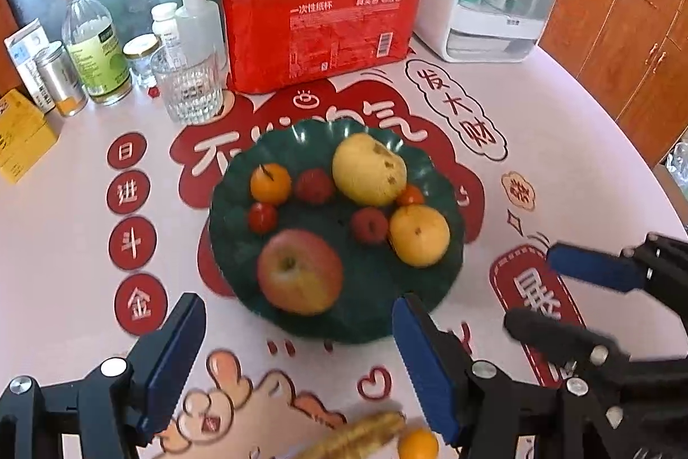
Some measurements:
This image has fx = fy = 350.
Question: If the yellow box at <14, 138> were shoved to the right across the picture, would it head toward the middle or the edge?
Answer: The middle

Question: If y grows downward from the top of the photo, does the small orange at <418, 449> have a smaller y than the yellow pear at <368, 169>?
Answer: No

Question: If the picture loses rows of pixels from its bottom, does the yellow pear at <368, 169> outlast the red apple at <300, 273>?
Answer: Yes

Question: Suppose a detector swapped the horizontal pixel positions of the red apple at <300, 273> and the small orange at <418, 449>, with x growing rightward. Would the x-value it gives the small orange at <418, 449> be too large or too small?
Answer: Too small

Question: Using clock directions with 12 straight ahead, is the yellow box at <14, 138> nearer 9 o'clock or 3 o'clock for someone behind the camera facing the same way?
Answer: 9 o'clock

